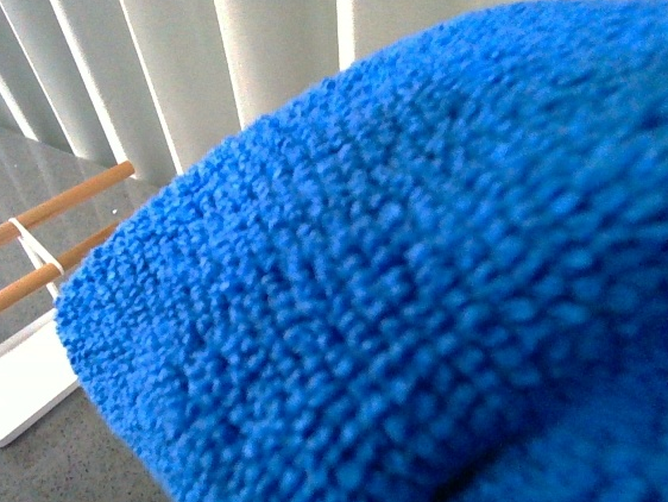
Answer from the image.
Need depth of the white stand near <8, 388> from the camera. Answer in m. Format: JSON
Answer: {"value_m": 0.407}
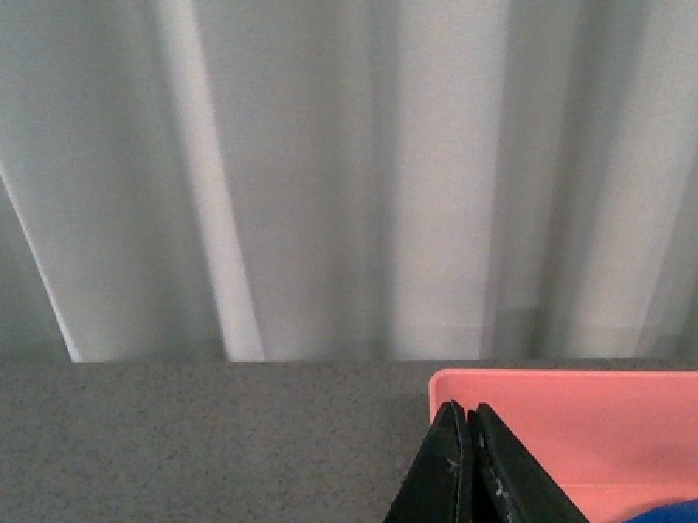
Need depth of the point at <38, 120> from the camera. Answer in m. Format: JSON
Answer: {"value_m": 0.456}
